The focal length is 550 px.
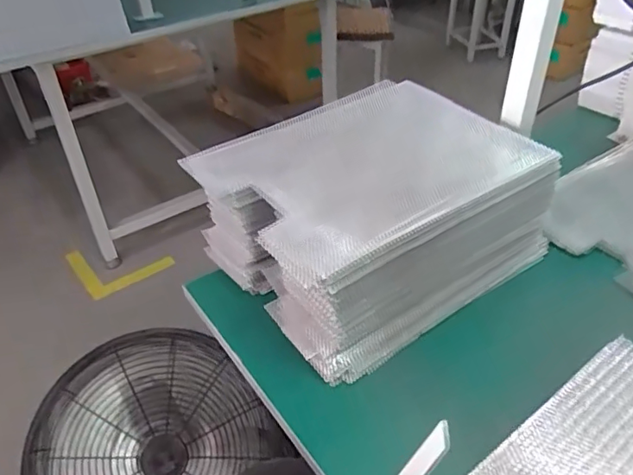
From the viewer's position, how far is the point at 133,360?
1.012 m

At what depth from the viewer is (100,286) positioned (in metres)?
1.800

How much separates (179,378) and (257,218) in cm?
55.3

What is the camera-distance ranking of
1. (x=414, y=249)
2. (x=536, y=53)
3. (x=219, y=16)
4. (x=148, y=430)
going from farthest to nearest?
(x=219, y=16) > (x=148, y=430) > (x=536, y=53) > (x=414, y=249)

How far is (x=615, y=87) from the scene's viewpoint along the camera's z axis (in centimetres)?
92.2

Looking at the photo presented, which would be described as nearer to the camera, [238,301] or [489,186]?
[489,186]

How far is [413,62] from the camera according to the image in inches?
77.83

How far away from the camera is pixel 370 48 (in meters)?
1.909

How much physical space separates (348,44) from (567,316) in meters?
1.450

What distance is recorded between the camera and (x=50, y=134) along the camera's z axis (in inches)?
89.75

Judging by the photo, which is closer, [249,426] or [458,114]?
[458,114]

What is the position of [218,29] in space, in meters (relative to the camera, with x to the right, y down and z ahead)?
(-0.452, -0.954, 2.510)

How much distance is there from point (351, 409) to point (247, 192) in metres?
0.296

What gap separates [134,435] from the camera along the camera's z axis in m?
0.989

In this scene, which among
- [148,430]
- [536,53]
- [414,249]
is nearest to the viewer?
[414,249]

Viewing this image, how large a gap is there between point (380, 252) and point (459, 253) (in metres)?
0.132

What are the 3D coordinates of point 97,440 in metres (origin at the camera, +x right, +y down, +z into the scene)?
(-0.385, 0.355, 0.959)

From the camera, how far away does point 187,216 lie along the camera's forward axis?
1.763 metres

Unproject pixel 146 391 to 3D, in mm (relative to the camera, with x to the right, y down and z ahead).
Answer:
(-316, 287, 1016)

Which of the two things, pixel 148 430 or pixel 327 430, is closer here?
pixel 327 430

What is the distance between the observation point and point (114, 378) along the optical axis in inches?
39.68

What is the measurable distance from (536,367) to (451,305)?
12.8 centimetres

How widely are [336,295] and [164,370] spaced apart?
65.4 cm
